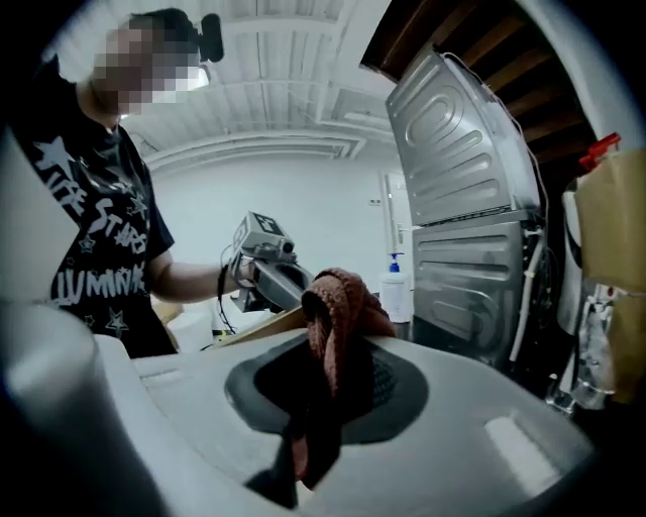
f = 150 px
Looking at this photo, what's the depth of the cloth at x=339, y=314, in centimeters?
8.6 centimeters.
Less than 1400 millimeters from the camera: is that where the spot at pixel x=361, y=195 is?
No.
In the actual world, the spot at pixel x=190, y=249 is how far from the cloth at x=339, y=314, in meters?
2.642 meters.
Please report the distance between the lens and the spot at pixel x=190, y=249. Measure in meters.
1.808 meters.
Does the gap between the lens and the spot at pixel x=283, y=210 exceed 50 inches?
Yes.
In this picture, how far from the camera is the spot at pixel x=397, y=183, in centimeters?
230.6 centimeters.
